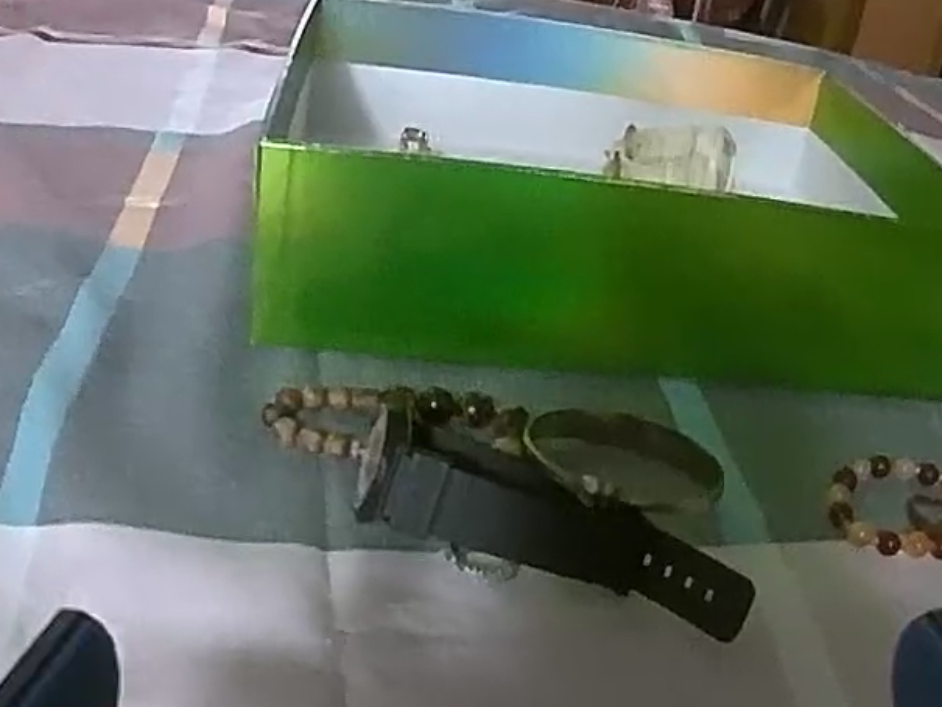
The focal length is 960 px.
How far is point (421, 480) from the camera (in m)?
0.236
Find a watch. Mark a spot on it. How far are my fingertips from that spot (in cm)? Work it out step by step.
Where the fingertips would meet: at (500, 593), depth ≈ 13.1 cm
Watch: at (435, 483), depth ≈ 23.6 cm
Forward = object depth − fingertip depth = 23.6 − 13.1 = 10.5 cm
Right of the fingertips ≈ -1.6 cm
Down from the fingertips ≈ 0.0 cm
Total distance = √(forward² + right² + down²) = √(10.5² + (-1.6)² + 0.0²) = 10.6 cm
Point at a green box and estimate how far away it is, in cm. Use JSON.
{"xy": [418, 259], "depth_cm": 29.7}
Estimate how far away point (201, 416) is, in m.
0.277
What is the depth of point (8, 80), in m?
0.484
